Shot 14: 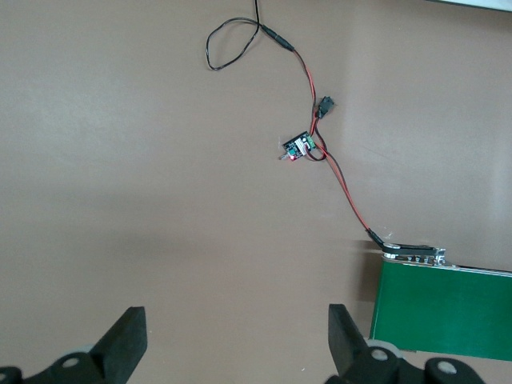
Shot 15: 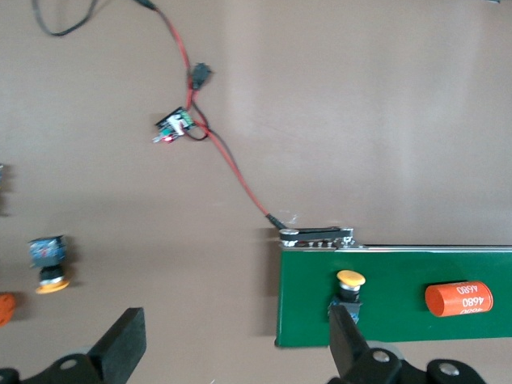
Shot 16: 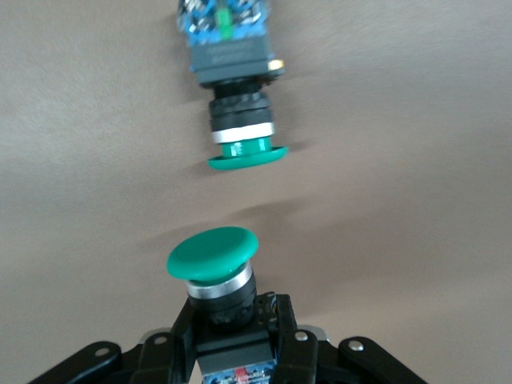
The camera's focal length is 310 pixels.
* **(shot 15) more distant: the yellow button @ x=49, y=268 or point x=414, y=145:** point x=414, y=145
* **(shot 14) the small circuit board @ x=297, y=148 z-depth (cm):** 56
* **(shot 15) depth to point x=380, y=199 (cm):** 54
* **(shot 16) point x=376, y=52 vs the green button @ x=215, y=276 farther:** point x=376, y=52
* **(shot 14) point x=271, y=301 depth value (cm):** 59
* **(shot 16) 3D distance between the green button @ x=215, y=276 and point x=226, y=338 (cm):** 3
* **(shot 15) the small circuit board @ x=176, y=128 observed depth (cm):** 47
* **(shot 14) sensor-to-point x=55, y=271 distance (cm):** 58
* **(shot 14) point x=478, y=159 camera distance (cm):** 57
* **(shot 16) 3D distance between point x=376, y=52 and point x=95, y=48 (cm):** 14
